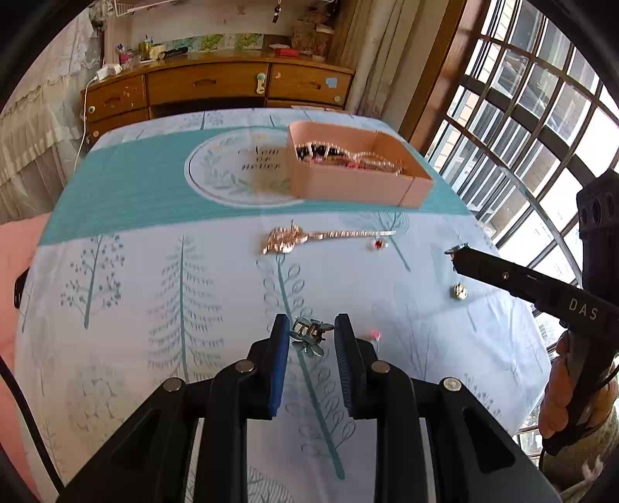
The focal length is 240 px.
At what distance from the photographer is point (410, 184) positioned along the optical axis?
0.862 feet

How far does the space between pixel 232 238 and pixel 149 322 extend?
0.352 feet

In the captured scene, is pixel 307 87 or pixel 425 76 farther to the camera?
pixel 307 87

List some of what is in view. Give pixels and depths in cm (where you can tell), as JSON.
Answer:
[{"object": "gold hairpin", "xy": [329, 236], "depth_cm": 23.8}, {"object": "pink box", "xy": [348, 186], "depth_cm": 25.6}, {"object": "red-stone ring", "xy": [380, 244]}]

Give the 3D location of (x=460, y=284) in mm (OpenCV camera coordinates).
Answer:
(171, 25, 227)

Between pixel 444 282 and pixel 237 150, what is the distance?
1.054 feet

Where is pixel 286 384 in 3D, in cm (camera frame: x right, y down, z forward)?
(-1.5, 8.6, 15.1)

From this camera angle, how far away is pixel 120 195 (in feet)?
0.73

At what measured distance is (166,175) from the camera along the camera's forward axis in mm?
253

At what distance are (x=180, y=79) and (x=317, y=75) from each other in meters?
0.54

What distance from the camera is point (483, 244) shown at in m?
0.30

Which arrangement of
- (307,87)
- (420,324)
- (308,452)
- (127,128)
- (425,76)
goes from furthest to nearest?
(307,87)
(425,76)
(127,128)
(420,324)
(308,452)

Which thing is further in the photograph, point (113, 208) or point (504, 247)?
point (504, 247)

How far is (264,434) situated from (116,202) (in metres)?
0.29

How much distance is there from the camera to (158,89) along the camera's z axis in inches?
24.02

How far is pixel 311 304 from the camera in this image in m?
0.19

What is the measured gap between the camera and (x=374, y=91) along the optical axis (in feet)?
2.60

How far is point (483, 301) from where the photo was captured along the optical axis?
229 millimetres
